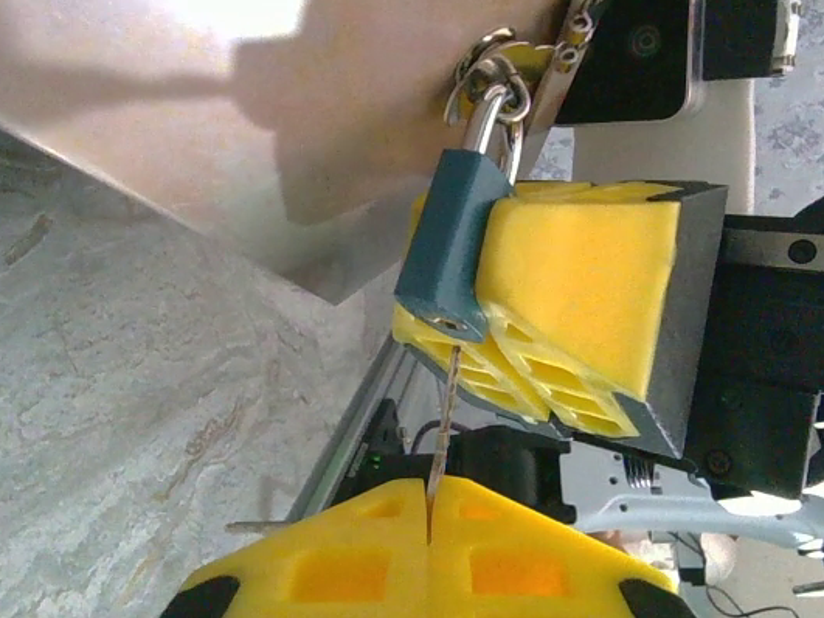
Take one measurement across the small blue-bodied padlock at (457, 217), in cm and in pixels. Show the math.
Physical size ~ 3.9 cm
Opposite edges: (437, 328), (479, 99)
Size in the image = sqrt((479 - 437)**2 + (328 - 99)**2) = 233 px
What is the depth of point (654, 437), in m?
0.12
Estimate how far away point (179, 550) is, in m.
0.26
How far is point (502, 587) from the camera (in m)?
0.07
